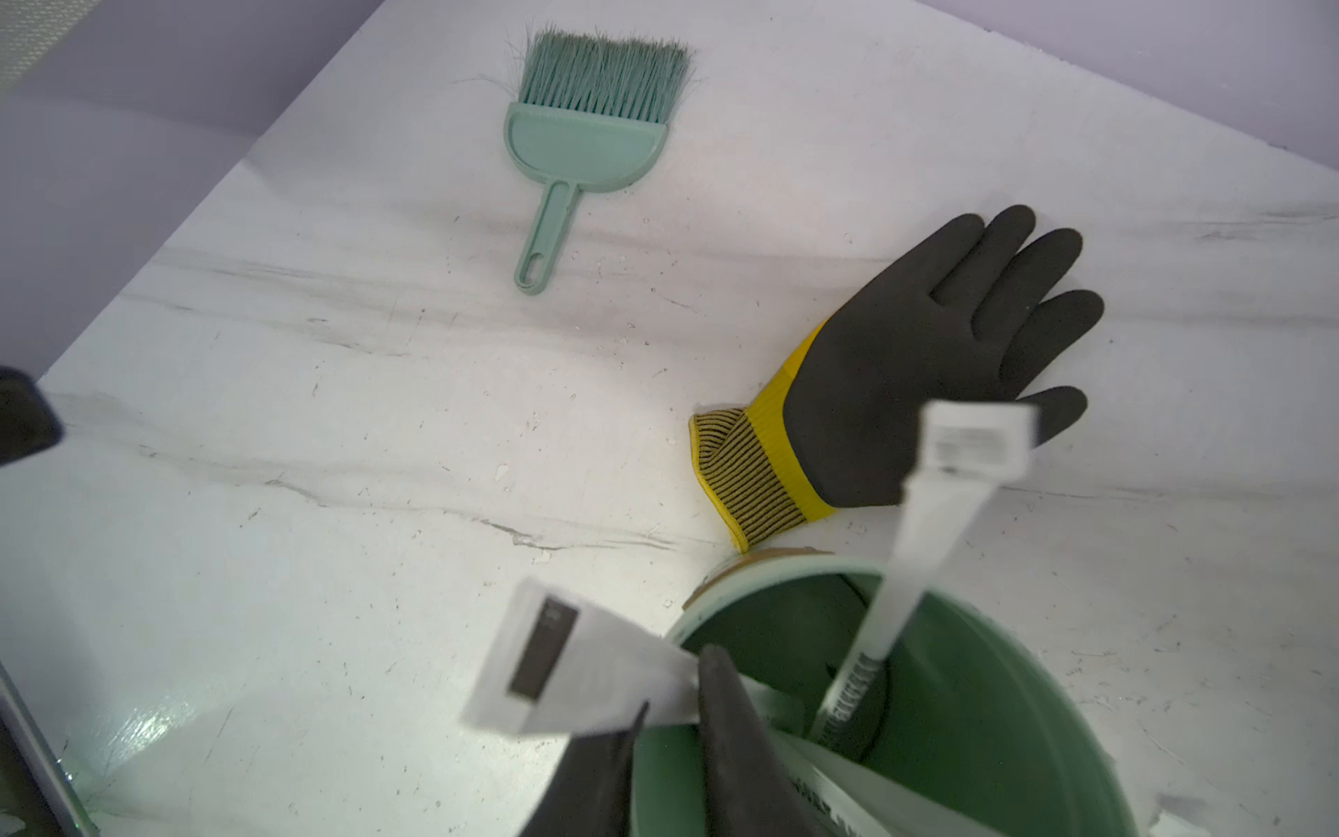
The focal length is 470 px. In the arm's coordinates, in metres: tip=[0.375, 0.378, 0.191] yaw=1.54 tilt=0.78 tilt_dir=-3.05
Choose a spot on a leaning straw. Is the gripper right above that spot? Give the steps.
Leaning straw: pixel (934, 499)
Spot straight below the gripper: (664, 677)
Offset right in the picture ≈ 0.049 m
Offset up in the picture ≈ 0.031 m
Picture right, in the arm's axes = (cos(yaw), sin(yaw)) = (cos(1.54), sin(1.54)) = (0.031, 1.000)
Picture up, in the arm's axes = (-sin(yaw), cos(yaw)) = (-1.000, 0.031)
Move = offset right × picture right + offset up × picture up = 0.049 × (0.031, 1.000) + 0.031 × (-1.000, 0.031) = (-0.029, 0.050) m
Target = tip + move = (0.375, 0.378) + (-0.029, 0.050) = (0.346, 0.428) m
Distance to move = √((-0.029)² + 0.050²) = 0.058 m
Lined up (within 0.02 m)? 0.058 ≥ 0.02, so no
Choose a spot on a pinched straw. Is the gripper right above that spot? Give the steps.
Pinched straw: pixel (581, 679)
Spot straight below the gripper: (664, 677)
Offset right in the picture ≈ -0.006 m
Offset up in the picture ≈ 0.006 m
Picture right, in the arm's axes = (cos(yaw), sin(yaw)) = (cos(1.54), sin(1.54)) = (0.031, 1.000)
Picture up, in the arm's axes = (-sin(yaw), cos(yaw)) = (-1.000, 0.031)
Move = offset right × picture right + offset up × picture up = -0.006 × (0.031, 1.000) + 0.006 × (-1.000, 0.031) = (-0.006, -0.006) m
Target = tip + move = (0.375, 0.378) + (-0.006, -0.006) = (0.369, 0.372) m
Distance to move = √((-0.006)² + (-0.006)²) = 0.008 m
Lined up (within 0.02 m)? 0.008 < 0.02, so yes
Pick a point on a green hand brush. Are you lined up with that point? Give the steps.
Green hand brush: pixel (587, 138)
Spot straight below the gripper: (664, 677)
Offset right in the picture ≈ -0.074 m
Offset up in the picture ≈ 0.289 m
Picture right, in the arm's axes = (cos(yaw), sin(yaw)) = (cos(1.54), sin(1.54)) = (0.031, 1.000)
Picture up, in the arm's axes = (-sin(yaw), cos(yaw)) = (-1.000, 0.031)
Move = offset right × picture right + offset up × picture up = -0.074 × (0.031, 1.000) + 0.289 × (-1.000, 0.031) = (-0.291, -0.065) m
Target = tip + move = (0.375, 0.378) + (-0.291, -0.065) = (0.084, 0.313) m
Distance to move = √((-0.291)² + (-0.065)²) = 0.298 m
Lined up (within 0.02 m)? 0.298 ≥ 0.02, so no
